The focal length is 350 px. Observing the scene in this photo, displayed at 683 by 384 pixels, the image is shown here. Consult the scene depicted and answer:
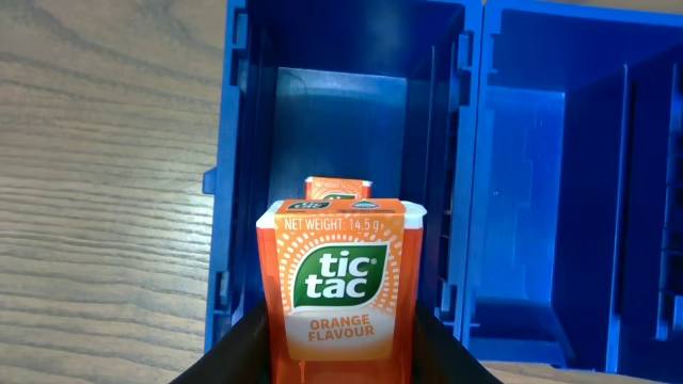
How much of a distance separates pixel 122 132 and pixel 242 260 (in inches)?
4.88

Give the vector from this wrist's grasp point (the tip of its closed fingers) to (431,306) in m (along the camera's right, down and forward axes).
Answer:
(0.042, 0.014, 0.054)

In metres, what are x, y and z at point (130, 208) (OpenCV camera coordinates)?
(-0.123, 0.009, 0.208)

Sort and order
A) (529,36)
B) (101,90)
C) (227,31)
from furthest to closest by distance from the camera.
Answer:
(101,90) → (529,36) → (227,31)

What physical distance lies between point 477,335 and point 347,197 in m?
0.108

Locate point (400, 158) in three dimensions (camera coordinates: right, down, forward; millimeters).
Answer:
(40, -21, 211)

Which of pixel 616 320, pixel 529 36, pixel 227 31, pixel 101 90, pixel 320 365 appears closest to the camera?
pixel 320 365

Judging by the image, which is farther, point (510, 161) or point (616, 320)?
point (510, 161)

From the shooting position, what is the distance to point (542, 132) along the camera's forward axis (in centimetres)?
21.4

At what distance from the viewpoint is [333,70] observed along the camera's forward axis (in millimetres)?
207

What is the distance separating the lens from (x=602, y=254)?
0.591 feet

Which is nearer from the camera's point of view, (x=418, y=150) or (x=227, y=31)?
(x=227, y=31)

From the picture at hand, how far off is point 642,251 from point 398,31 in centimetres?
15.2

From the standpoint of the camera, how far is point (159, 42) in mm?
208

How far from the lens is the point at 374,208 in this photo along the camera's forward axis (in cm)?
7.7

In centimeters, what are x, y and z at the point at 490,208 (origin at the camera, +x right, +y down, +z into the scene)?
(9.6, 1.0, 21.3)

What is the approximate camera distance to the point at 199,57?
8.24 inches

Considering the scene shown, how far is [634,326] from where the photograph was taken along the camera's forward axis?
16.3 cm

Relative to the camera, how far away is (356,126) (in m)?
0.209

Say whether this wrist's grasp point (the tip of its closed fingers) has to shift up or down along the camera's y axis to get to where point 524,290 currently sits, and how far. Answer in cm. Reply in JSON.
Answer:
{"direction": "down", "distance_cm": 2.5}

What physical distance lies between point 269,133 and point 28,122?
0.483ft

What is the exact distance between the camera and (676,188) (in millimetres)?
147

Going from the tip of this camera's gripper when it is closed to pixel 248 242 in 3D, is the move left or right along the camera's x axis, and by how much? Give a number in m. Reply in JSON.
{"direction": "left", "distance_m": 0.040}

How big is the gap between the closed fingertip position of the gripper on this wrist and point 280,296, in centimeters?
2.6

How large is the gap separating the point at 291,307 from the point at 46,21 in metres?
0.244

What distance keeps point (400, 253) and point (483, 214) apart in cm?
7.1

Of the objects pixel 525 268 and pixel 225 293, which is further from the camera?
pixel 525 268
